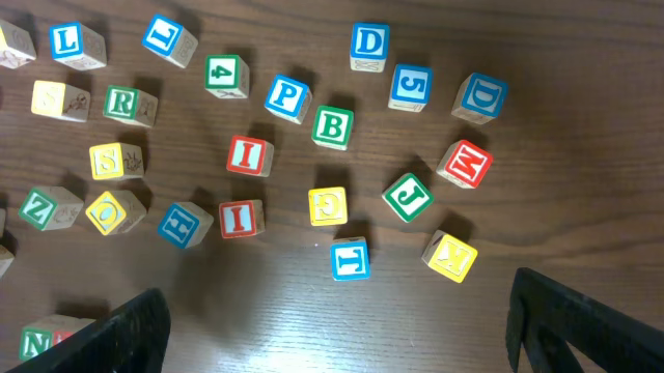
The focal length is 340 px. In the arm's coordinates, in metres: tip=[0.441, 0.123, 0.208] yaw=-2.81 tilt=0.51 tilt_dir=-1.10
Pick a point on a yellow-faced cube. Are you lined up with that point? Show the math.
Yellow-faced cube: at (328, 211)
Going straight down, the gripper lands at: (346, 243)
Gap right in the image ≈ -0.016 m
Gap up in the image ≈ 0.025 m
Image right, in the arm's axes = (cos(yaw), sin(yaw)) = (cos(-2.81), sin(-2.81)) = (-0.946, -0.326)
Image up, in the arm's axes = (-sin(yaw), cos(yaw)) = (0.326, -0.946)
Move = gap right · image right + gap up · image up = -0.016 · (-0.946, -0.326) + 0.025 · (0.326, -0.946) = (0.023, -0.018) m
Target = tip + move = (0.441, 0.123) + (0.023, -0.018) = (0.464, 0.105) m
Length of the move = √(0.023² + (-0.018)²) = 0.029 m
Lined up (within 0.02 m)? 0.029 ≥ 0.02, so no
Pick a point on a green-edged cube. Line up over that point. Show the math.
Green-edged cube: at (333, 123)
Going straight down, the gripper lands at: (346, 243)
Gap right in the image ≈ -0.012 m
Gap up in the image ≈ 0.098 m
Image right, in the arm's axes = (cos(yaw), sin(yaw)) = (cos(-2.81), sin(-2.81)) = (-0.946, -0.326)
Image up, in the arm's axes = (-sin(yaw), cos(yaw)) = (0.326, -0.946)
Move = gap right · image right + gap up · image up = -0.012 · (-0.946, -0.326) + 0.098 · (0.326, -0.946) = (0.043, -0.089) m
Target = tip + move = (0.441, 0.123) + (0.043, -0.089) = (0.484, 0.034) m
Length of the move = √(0.043² + (-0.089)²) = 0.099 m
Lined up to begin with (within 0.02 m)? 0.099 ≥ 0.02, so no
